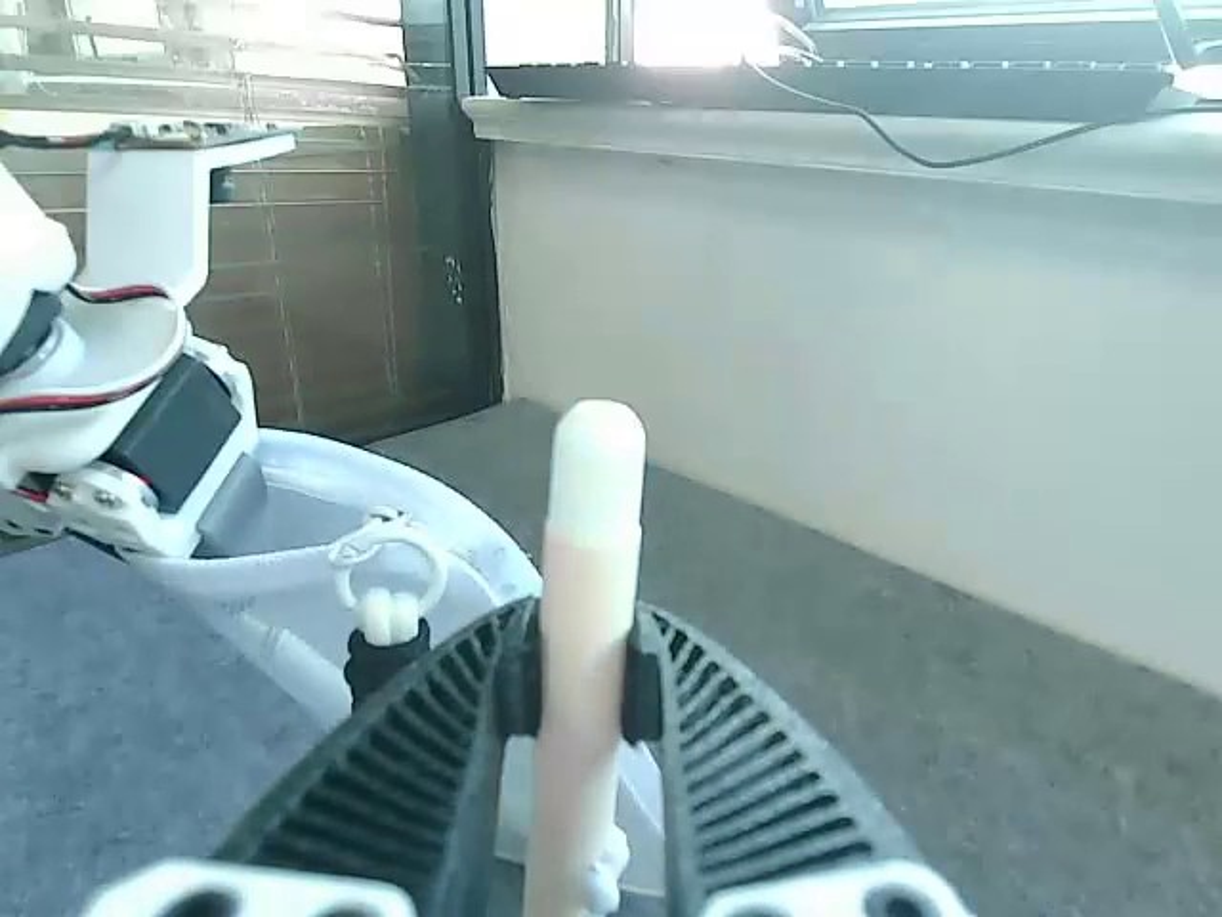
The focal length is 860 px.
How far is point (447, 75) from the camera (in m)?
0.72
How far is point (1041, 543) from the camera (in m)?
0.49
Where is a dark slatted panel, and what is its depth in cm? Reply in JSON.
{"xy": [344, 287], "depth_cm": 73.9}
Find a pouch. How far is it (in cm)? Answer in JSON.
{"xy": [308, 509], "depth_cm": 22.2}
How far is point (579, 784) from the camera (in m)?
0.12
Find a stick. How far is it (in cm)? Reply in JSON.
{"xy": [587, 554], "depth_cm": 11.2}
